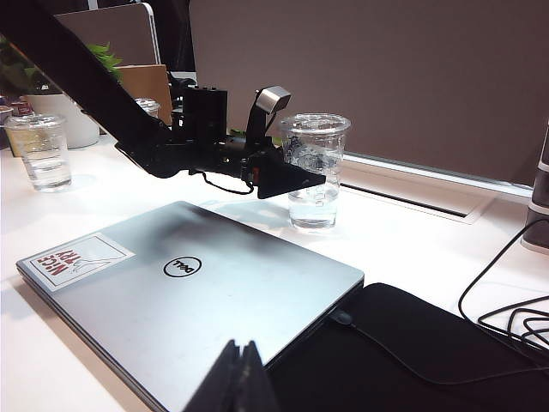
Measured at the fingertips, my distance to the closed silver Dell at (184, 284) is 31.3 centimeters.
The cup at (316, 150) sits 40.2 centimeters from the gripper's fingertips.
